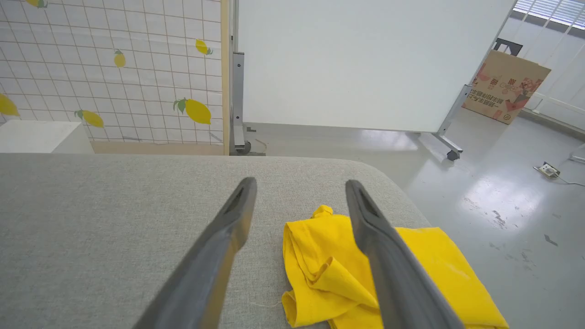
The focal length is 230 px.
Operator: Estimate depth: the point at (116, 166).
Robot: 301 millimetres
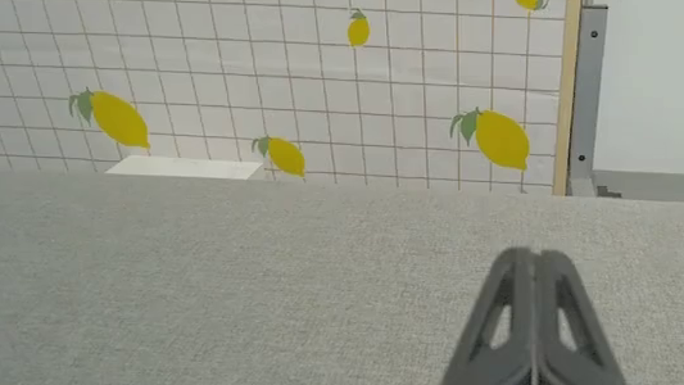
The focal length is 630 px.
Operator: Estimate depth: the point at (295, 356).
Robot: 295 millimetres
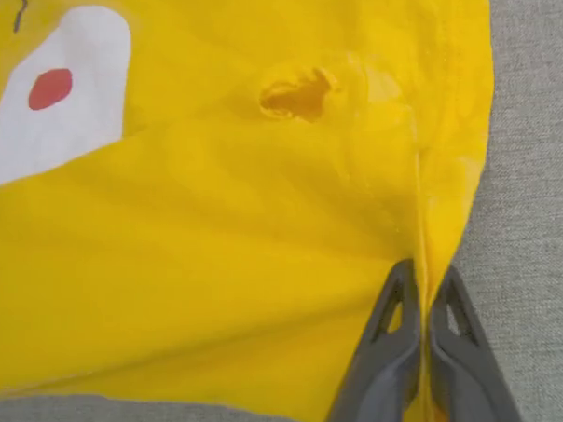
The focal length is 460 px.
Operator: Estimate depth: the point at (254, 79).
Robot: 165 millimetres
